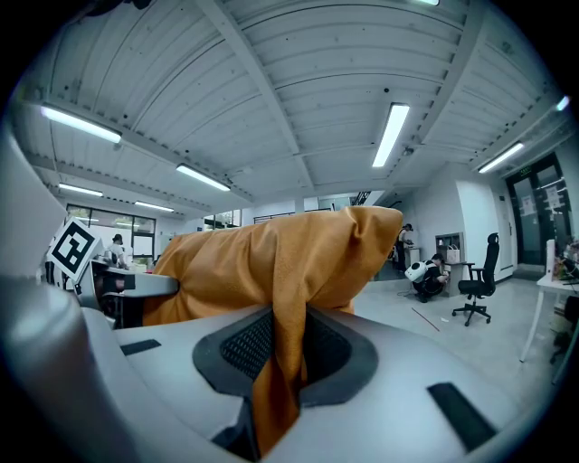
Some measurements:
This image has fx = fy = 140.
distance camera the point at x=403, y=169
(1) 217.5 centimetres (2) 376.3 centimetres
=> 1
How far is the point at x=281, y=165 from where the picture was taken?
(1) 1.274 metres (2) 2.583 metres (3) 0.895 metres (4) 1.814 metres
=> 2
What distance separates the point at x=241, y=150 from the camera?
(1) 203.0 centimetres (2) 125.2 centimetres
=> 1
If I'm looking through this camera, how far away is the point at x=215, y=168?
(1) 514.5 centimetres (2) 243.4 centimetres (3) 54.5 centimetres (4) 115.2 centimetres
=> 2
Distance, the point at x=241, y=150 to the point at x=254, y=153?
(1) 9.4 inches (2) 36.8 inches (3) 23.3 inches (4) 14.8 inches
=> 1
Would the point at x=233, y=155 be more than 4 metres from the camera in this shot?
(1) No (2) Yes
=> 1
